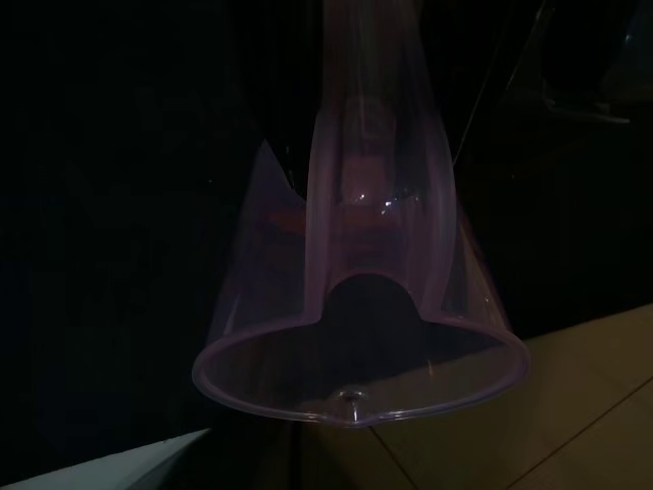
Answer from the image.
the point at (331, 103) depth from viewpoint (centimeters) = 7
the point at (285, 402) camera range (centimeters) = 13
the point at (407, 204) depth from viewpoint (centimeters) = 8
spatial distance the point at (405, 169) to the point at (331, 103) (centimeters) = 2
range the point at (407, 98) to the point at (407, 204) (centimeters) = 2
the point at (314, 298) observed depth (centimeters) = 8
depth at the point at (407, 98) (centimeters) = 7
